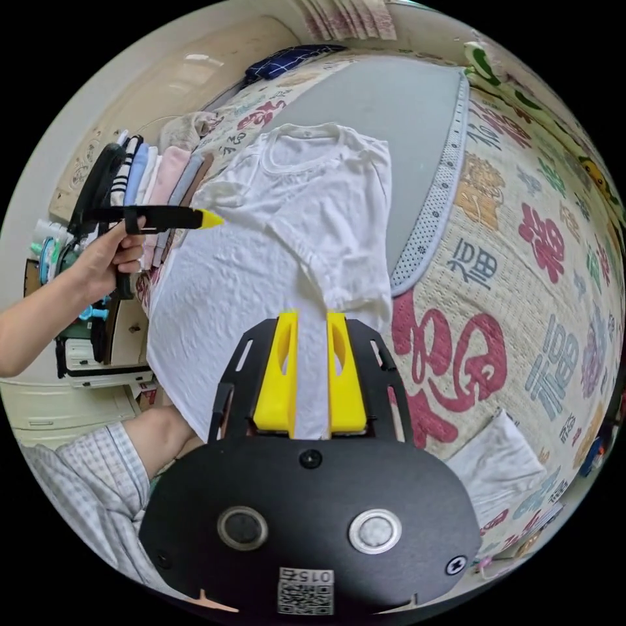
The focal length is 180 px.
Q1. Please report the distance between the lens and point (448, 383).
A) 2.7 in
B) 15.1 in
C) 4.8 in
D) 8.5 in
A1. D) 8.5 in

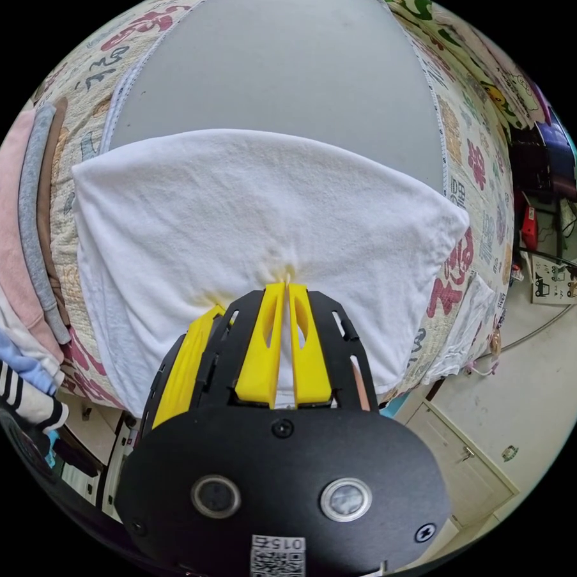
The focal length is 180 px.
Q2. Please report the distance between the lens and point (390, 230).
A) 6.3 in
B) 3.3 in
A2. A) 6.3 in

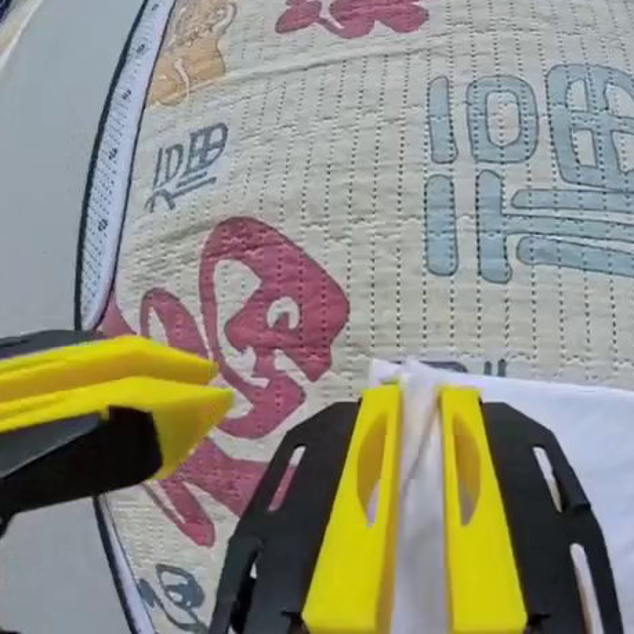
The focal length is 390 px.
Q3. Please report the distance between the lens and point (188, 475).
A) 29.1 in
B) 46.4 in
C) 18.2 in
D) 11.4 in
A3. D) 11.4 in

